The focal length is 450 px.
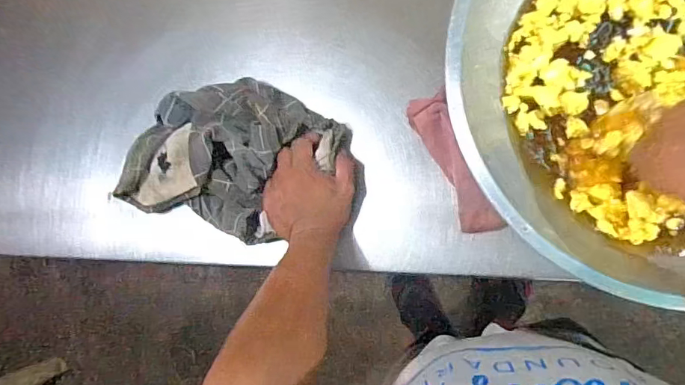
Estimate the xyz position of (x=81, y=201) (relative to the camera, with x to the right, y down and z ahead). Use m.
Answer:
(-0.382, 0.013, 0.653)

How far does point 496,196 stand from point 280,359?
9.87 inches

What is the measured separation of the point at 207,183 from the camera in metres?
0.561

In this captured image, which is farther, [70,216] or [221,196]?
[70,216]

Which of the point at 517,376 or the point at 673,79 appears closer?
the point at 517,376

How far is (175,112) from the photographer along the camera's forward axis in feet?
1.917

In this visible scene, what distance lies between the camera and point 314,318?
445 mm

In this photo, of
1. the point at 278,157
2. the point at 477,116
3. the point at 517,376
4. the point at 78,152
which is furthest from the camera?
the point at 78,152

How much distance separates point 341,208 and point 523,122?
233 mm

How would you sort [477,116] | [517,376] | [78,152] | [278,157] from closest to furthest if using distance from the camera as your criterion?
1. [517,376]
2. [477,116]
3. [278,157]
4. [78,152]

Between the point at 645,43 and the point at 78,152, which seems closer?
the point at 645,43

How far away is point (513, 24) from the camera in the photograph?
0.522 m

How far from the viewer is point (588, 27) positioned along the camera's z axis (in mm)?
506

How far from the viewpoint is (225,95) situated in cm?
55.3

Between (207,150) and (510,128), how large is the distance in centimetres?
36.1

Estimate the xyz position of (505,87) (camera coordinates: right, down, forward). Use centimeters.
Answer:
(18.9, -12.1, 51.9)

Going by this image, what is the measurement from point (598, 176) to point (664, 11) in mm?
193

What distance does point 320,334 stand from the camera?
1.422 ft

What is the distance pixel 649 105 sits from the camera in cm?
45.5

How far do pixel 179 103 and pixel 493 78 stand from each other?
15.35 inches

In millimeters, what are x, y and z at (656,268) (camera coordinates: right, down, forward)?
(339, 83, 485)

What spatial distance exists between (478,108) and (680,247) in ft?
0.843

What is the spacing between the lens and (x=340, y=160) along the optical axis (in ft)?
1.811
